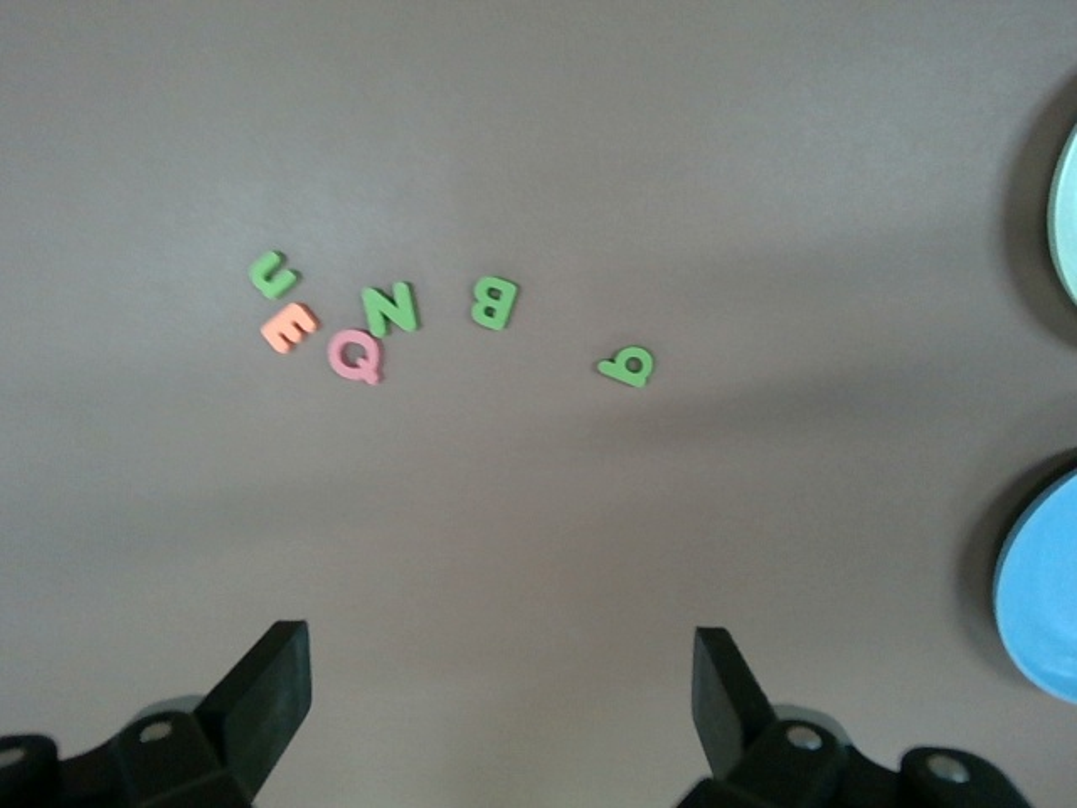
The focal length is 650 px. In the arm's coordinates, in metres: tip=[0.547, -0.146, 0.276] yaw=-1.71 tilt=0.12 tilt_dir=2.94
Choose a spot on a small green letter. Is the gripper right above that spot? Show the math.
Small green letter: at (495, 293)
Spot straight below the gripper: (531, 416)
Error right in the picture: about -0.021 m
Error up in the picture: about 0.081 m
Picture right, in the arm's axes = (cos(yaw), sin(yaw)) = (cos(-1.71), sin(-1.71)) = (-0.139, -0.990)
Picture up, in the arm's axes = (-sin(yaw), cos(yaw)) = (0.990, -0.139)
Move = error right * picture right + error up * picture up = -0.021 * (-0.139, -0.990) + 0.081 * (0.990, -0.139) = (0.083, 0.010) m
Target = tip + move = (0.547, -0.146) + (0.083, 0.010) = (0.630, -0.136) m
Distance to move = sqrt(0.083^2 + 0.010^2) = 0.084 m
Lined up (within 0.02 m)? 0.084 >= 0.02, so no
